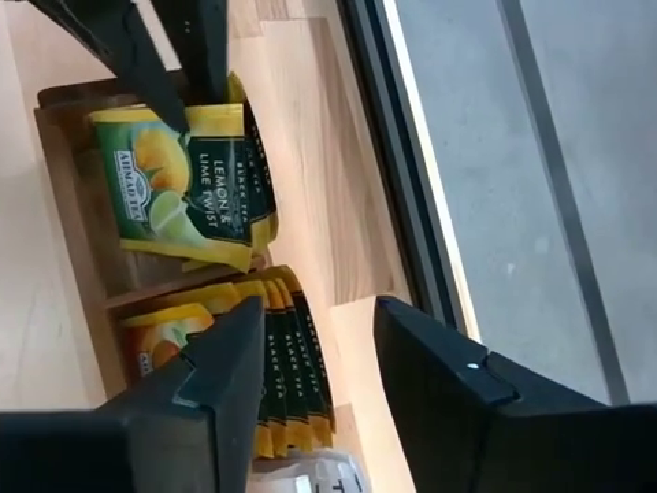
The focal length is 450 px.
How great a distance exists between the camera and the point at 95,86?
0.527 ft

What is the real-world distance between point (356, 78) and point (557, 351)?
137.3 centimetres

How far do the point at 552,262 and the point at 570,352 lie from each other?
278mm

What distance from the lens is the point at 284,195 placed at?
25.2 centimetres

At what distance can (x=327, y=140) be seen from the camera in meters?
0.266

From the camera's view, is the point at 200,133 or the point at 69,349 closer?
the point at 200,133

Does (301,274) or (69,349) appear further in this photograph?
(301,274)

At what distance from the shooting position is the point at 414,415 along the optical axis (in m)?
0.087

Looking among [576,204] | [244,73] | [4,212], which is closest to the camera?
[4,212]

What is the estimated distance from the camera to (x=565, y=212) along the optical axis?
1.482 metres

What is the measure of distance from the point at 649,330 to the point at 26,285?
182.9cm

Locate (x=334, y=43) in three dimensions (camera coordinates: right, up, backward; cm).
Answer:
(0.3, 12.5, -27.5)

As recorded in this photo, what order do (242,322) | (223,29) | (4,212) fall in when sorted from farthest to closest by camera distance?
(4,212), (223,29), (242,322)

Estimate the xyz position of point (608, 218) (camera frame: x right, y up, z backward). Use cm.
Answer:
(91.7, 9.3, -154.9)

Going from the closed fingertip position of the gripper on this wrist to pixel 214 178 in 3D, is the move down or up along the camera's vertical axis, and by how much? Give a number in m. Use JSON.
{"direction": "up", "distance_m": 0.045}

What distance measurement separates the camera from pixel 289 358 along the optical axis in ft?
0.547

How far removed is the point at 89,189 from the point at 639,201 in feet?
6.049

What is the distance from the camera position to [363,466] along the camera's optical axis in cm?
25.1

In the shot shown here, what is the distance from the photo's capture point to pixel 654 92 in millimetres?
1707

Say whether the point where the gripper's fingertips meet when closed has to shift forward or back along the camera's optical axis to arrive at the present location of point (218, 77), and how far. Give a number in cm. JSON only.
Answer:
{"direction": "forward", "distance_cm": 4.9}

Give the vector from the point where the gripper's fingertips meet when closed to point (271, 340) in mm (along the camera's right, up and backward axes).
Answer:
(-22, -17, -57)

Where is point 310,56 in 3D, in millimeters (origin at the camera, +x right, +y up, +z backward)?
(-12, 114, -268)

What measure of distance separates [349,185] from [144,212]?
0.124 m

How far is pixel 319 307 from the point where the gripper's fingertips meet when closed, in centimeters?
14.3

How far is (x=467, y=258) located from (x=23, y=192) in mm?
1233

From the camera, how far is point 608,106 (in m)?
1.613

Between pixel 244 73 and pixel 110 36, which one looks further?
pixel 244 73
